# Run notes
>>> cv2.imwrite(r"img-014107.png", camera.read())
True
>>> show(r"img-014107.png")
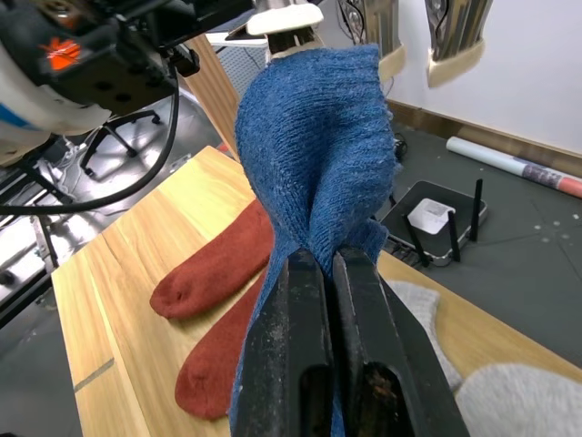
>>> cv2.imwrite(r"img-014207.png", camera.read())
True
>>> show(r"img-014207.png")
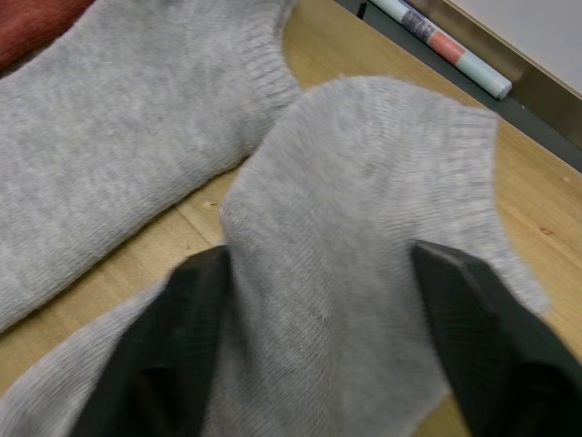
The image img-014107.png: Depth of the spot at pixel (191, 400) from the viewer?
Roughly 28.5 cm from the viewpoint.
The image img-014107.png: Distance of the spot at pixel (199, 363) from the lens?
I'd estimate 30.3 cm.
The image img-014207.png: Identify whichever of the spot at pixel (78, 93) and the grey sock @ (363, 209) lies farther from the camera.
That would be the spot at pixel (78, 93).
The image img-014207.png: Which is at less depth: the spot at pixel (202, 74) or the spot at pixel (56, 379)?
It looks like the spot at pixel (56, 379) is nearer.
